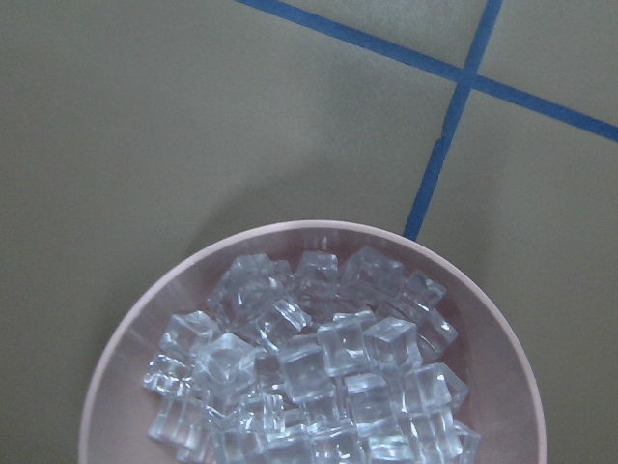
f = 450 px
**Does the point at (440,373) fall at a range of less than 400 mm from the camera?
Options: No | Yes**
Yes

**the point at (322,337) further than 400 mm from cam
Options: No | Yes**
No

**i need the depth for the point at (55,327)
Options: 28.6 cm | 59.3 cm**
28.6 cm

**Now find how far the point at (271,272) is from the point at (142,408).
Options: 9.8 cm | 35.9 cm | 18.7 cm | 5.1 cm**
9.8 cm

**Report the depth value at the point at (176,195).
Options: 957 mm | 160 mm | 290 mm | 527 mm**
290 mm

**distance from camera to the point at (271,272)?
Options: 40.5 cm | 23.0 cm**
23.0 cm

